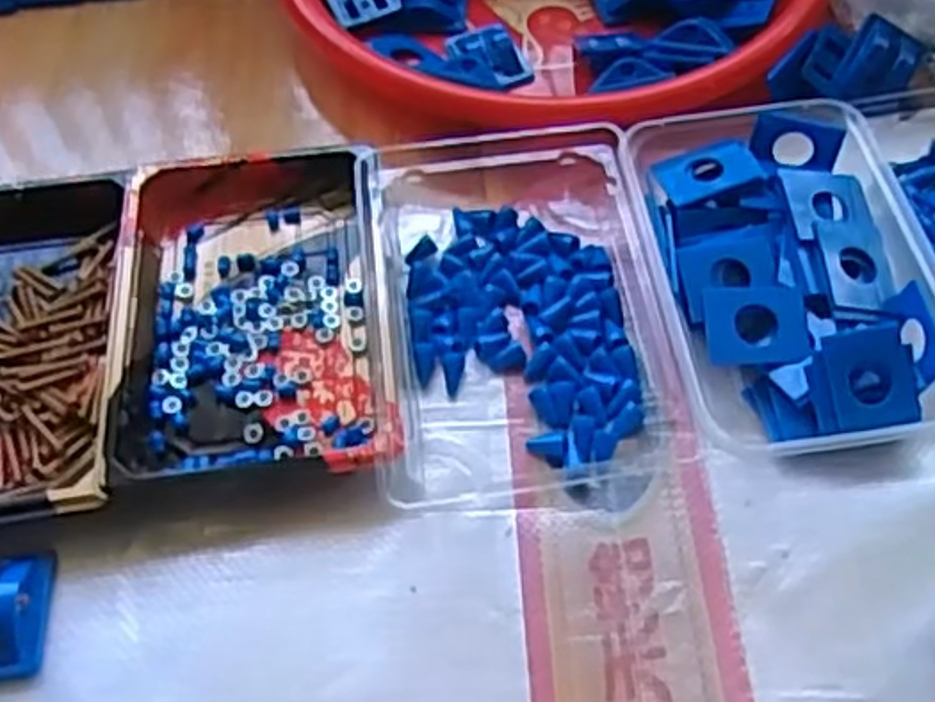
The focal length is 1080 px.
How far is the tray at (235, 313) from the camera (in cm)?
44.5
